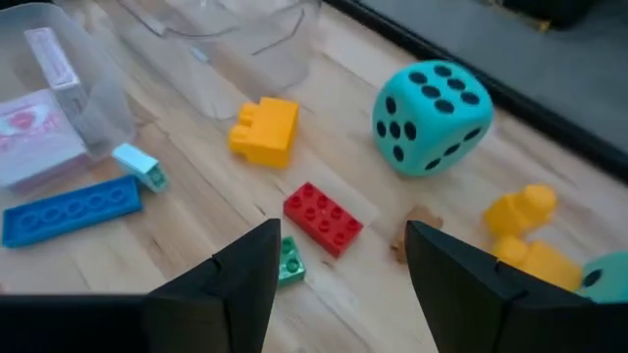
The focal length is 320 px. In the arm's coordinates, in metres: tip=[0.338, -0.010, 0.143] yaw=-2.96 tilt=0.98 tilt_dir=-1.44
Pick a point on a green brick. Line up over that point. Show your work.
Green brick: at (290, 263)
Where the gripper would land: (314, 324)
Offset right in the picture: about -0.020 m
Offset up in the picture: about 0.041 m
Picture right, in the arm's axes = (cos(yaw), sin(yaw)) = (cos(-2.96), sin(-2.96)) = (-0.984, -0.181)
Picture up, in the arm's axes = (-sin(yaw), cos(yaw)) = (0.181, -0.984)
Move = offset right * picture right + offset up * picture up = -0.020 * (-0.984, -0.181) + 0.041 * (0.181, -0.984) = (0.027, -0.037) m
Goal = tip + move = (0.338, -0.010) + (0.027, -0.037) = (0.365, -0.047) m
Distance to move = sqrt(0.027^2 + (-0.037)^2) = 0.046 m
Lined up already (within 0.02 m)? 0.046 >= 0.02, so no
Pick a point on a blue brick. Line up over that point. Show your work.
Blue brick: at (66, 212)
Where the gripper would land: (314, 324)
Offset right in the picture: about -0.206 m
Offset up in the picture: about 0.080 m
Picture right, in the arm's axes = (cos(yaw), sin(yaw)) = (cos(-2.96), sin(-2.96)) = (-0.984, -0.181)
Picture up, in the arm's axes = (-sin(yaw), cos(yaw)) = (0.181, -0.984)
Move = offset right * picture right + offset up * picture up = -0.206 * (-0.984, -0.181) + 0.080 * (0.181, -0.984) = (0.217, -0.041) m
Goal = tip + move = (0.338, -0.010) + (0.217, -0.041) = (0.555, -0.051) m
Distance to move = sqrt(0.217^2 + (-0.041)^2) = 0.221 m
Lined up already (within 0.02 m)? 0.221 >= 0.02, so no
